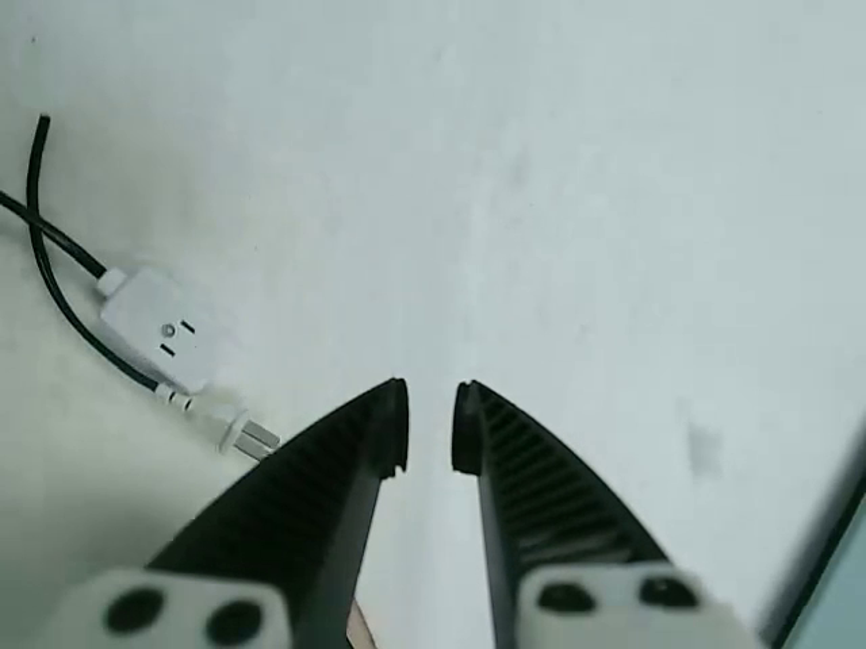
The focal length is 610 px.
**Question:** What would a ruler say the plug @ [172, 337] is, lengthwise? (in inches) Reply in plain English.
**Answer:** close to 2.1 inches

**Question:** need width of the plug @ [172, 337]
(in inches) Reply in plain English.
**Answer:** Maybe 1.3 inches.

